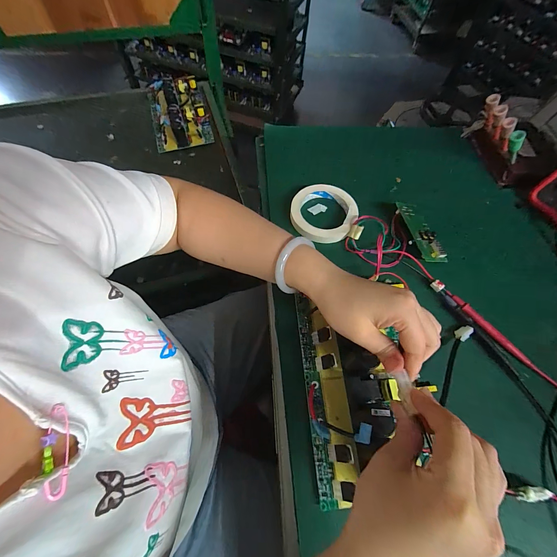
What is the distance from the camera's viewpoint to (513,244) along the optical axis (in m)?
0.425

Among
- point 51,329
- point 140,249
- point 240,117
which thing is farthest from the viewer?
point 240,117

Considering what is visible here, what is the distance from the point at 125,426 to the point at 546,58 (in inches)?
85.11

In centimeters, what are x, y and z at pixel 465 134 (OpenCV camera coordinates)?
(35.6, -27.5, 52.1)

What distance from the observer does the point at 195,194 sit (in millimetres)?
323

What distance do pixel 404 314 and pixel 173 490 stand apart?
25.4 centimetres

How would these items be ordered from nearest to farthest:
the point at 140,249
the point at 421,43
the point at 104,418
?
the point at 104,418 → the point at 140,249 → the point at 421,43

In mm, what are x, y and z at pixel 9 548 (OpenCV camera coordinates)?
(-150, 150, 152)

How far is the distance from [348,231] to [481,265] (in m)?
0.203

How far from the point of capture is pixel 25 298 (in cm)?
18.9

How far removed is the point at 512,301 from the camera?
386 mm

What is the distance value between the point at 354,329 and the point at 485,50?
211.9cm

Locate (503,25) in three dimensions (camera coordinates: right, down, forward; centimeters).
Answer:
(117.0, -131.8, 142.1)

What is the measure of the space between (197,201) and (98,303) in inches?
5.94

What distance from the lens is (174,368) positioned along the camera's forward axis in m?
0.282

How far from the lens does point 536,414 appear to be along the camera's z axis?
31.4 centimetres

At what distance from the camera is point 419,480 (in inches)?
6.72

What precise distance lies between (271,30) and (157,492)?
1513 mm

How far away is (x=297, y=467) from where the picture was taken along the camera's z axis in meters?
0.302

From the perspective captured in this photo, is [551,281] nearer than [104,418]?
No

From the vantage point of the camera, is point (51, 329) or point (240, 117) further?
point (240, 117)

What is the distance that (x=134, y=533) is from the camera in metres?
0.201
